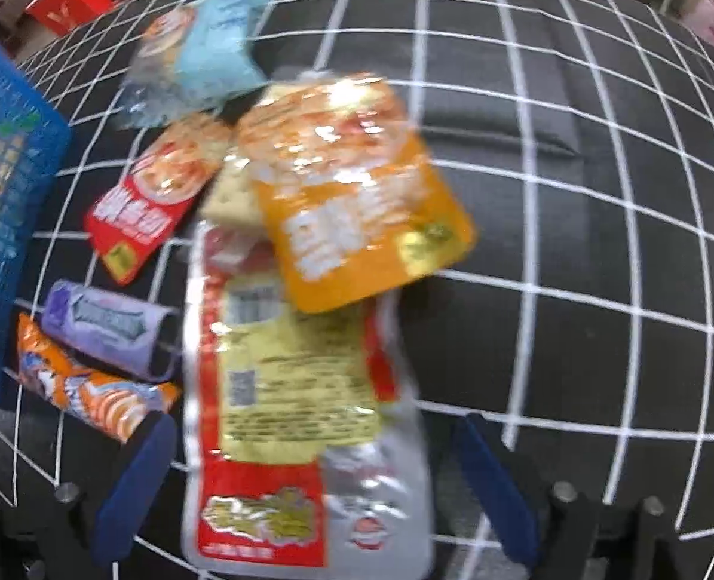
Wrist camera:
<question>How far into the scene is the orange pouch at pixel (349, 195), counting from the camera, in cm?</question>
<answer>11.7 cm</answer>
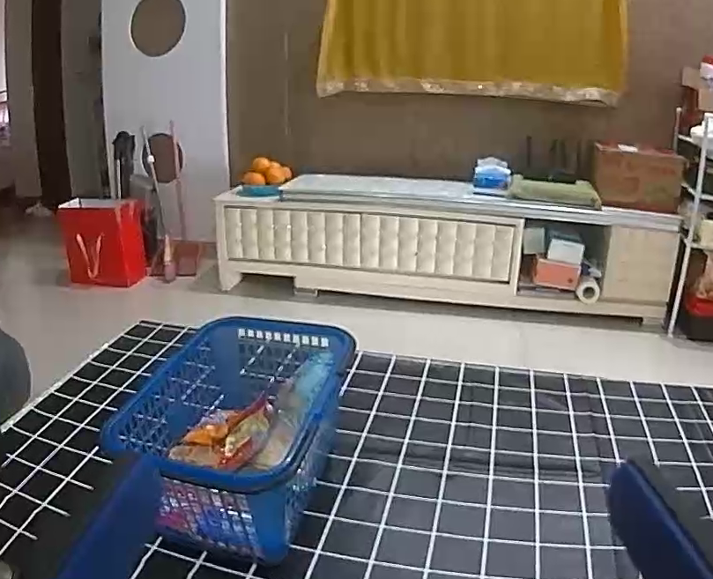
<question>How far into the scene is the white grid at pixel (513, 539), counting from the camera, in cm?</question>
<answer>46.8 cm</answer>
